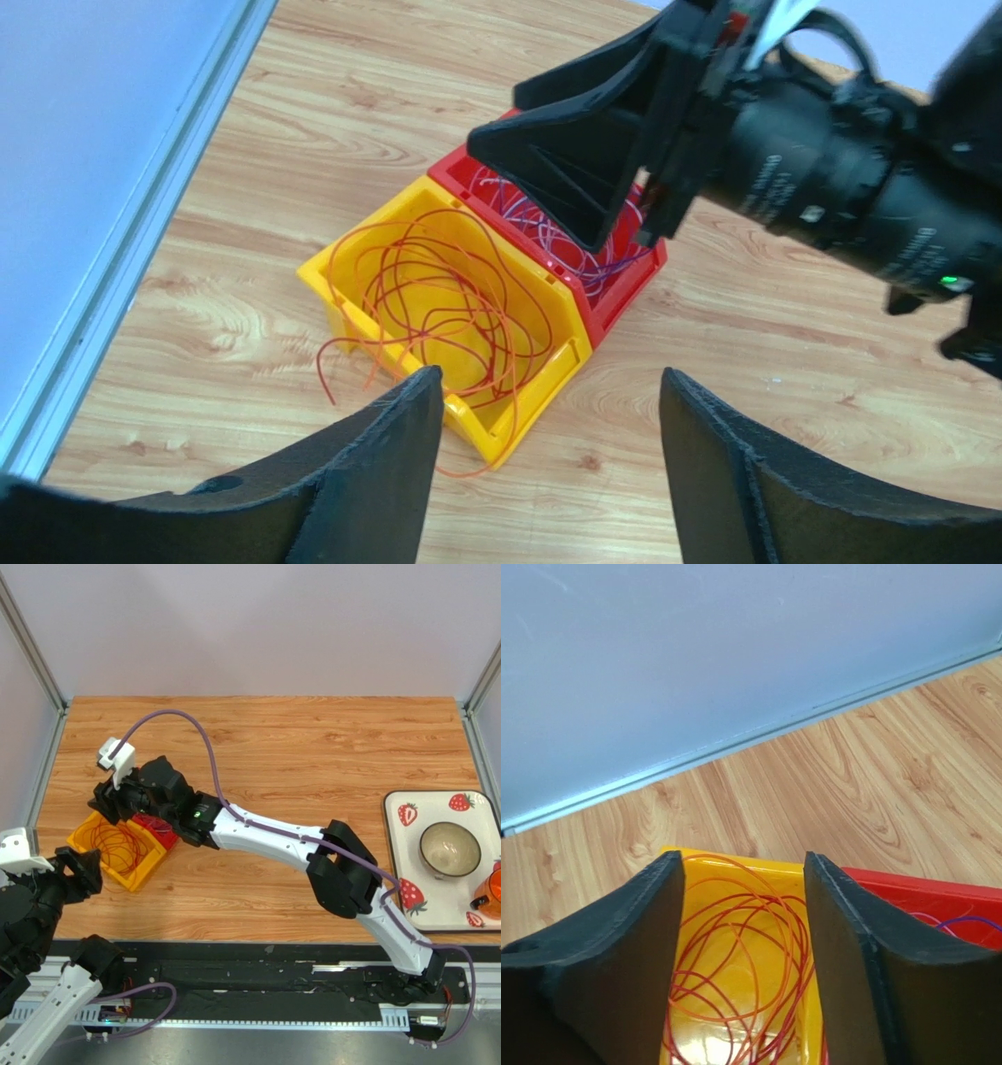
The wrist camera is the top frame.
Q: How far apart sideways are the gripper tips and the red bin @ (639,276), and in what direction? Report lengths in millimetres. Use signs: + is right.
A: +71
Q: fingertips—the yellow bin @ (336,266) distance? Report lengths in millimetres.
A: 265
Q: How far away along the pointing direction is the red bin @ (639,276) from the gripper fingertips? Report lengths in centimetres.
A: 24.8
